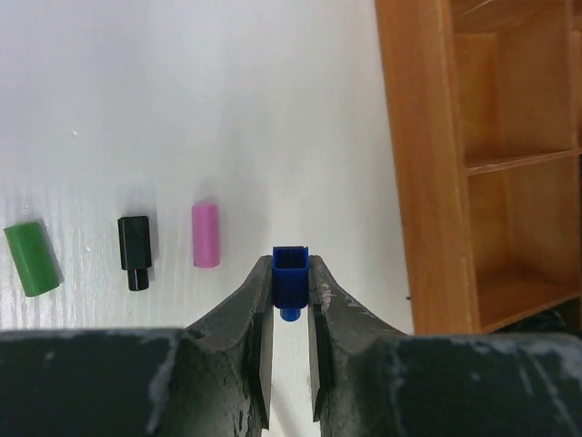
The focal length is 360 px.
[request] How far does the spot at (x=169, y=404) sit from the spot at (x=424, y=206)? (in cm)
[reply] 18.5 cm
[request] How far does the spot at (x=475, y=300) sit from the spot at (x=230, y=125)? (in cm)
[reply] 15.3 cm
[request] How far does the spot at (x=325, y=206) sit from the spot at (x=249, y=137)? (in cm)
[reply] 5.6 cm
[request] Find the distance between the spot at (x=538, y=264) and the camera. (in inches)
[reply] 9.2 in
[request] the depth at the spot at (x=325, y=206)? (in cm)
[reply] 20.0 cm
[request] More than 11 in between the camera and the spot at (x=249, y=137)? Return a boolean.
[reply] false
